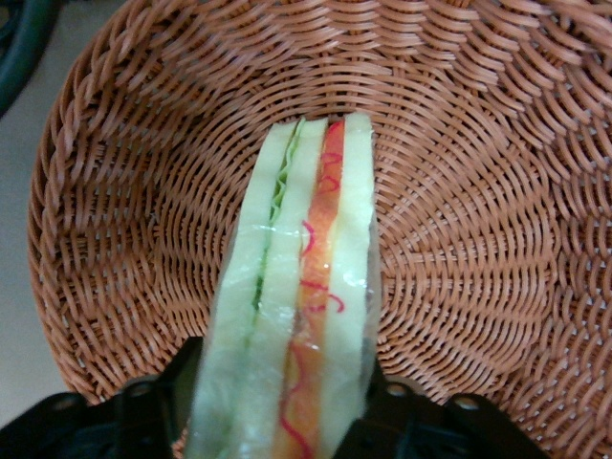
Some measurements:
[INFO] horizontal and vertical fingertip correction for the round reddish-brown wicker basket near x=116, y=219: 89 millimeters left, 54 millimeters up.
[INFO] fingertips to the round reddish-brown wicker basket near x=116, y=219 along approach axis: 40 millimeters.
